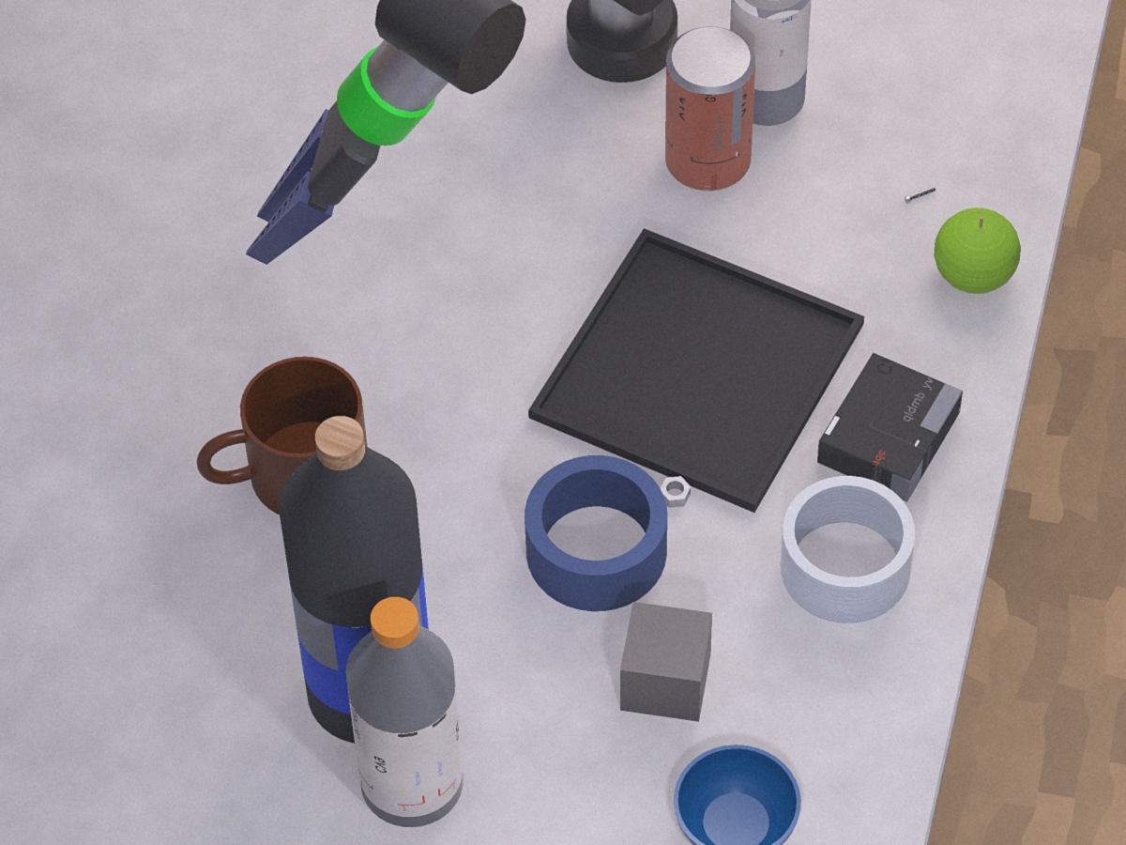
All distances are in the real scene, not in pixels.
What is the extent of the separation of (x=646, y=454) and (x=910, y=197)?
313 mm

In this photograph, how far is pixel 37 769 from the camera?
2.380 metres

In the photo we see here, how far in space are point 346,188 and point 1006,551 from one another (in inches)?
41.78

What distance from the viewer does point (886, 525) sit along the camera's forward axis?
2461mm

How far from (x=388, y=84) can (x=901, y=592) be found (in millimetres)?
516

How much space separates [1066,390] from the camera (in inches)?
129.92

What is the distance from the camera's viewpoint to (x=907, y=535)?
2419 millimetres

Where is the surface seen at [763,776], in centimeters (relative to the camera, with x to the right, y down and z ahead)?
(13.5, 23.9, 235.0)

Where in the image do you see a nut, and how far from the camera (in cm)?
(676,484), 249.7 cm

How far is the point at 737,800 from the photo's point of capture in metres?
2.353

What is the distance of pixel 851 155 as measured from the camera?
267.3 cm

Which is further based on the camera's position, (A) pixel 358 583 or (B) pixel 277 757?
(B) pixel 277 757

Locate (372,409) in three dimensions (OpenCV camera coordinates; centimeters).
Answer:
(-13.9, -0.9, 254.5)

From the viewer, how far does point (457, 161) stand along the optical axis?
105.34 inches

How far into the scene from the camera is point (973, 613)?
8.000ft

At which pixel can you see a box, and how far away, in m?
(890, 425), 2.494 m

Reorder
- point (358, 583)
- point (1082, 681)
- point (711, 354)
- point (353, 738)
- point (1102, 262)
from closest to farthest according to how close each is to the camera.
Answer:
point (358, 583) < point (353, 738) < point (711, 354) < point (1082, 681) < point (1102, 262)

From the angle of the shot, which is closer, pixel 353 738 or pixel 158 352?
pixel 353 738

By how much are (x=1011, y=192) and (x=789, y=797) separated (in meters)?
0.563
